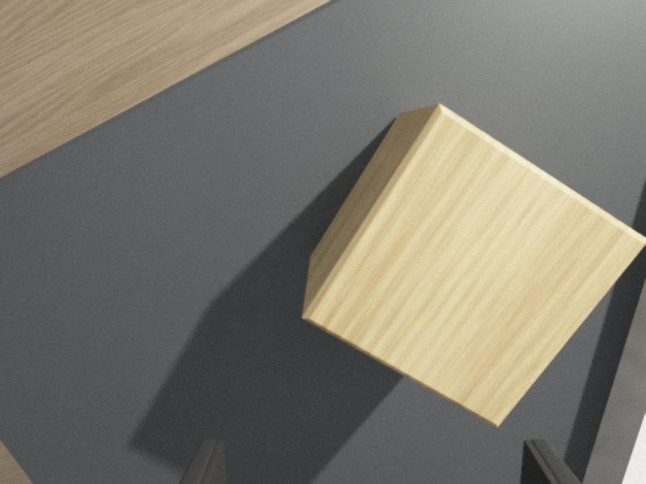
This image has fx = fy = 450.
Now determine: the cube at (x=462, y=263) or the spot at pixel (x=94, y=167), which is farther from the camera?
It would be the spot at pixel (x=94, y=167).
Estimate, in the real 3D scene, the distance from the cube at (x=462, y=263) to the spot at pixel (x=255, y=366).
It comes to 104 mm.
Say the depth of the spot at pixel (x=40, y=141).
Around 830 mm.
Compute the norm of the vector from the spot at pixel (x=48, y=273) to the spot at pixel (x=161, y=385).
Looks like 61 mm.
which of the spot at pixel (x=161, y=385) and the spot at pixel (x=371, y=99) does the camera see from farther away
The spot at pixel (x=161, y=385) is further.
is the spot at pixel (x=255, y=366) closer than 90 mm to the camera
nope
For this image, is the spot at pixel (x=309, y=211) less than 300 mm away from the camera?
yep
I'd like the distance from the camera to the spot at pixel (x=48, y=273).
171 mm.
